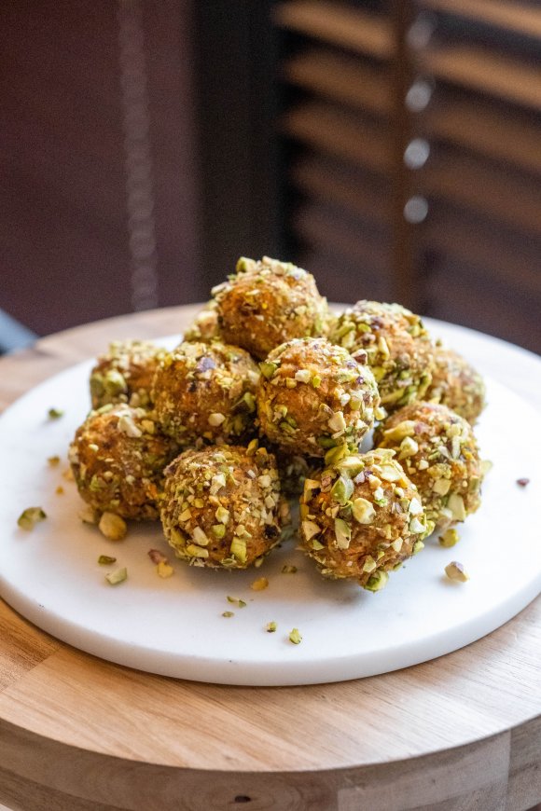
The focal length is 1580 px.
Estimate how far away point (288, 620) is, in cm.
45.8
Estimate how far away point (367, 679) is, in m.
0.447
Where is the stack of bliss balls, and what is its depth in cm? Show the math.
Position in the image: (284, 430)
Endpoints: (80, 427), (472, 435)
Apparent size = √((472 - 80)² + (435 - 427)²) = 392 px
Physical size ≈ 11.8 cm
Distance = focal length · physical size / apparent size = 1580 · 11.8 / 392 = 47.6 cm
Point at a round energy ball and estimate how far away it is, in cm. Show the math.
Position in the image: (362, 518)
Endpoints: (345, 576), (381, 451)
Apparent size = √((381 - 345)² + (576 - 451)²) = 130 px
Physical size ≈ 3.7 cm
Distance = focal length · physical size / apparent size = 1580 · 3.7 / 130 = 45.0 cm
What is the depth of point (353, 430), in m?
0.461
